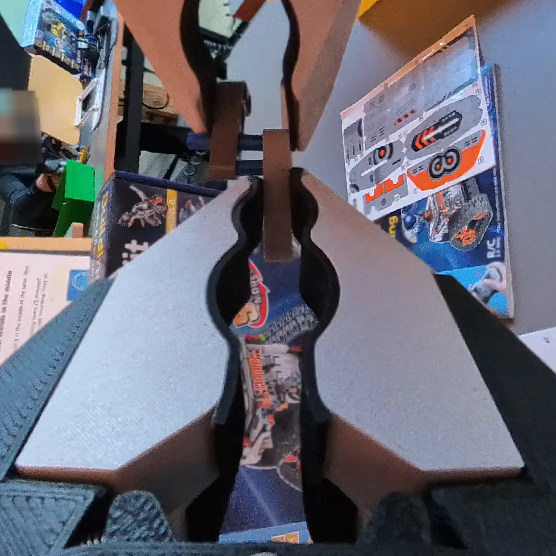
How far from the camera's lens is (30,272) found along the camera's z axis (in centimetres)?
48.4

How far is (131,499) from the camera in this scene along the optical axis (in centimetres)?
6.4

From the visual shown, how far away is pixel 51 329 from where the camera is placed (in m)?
0.086

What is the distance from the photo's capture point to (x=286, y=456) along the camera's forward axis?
41.4 centimetres

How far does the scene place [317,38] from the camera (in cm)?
12.6

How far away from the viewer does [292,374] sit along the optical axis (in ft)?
1.419

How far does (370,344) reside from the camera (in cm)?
8.3

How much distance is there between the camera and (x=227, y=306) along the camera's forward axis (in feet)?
0.334
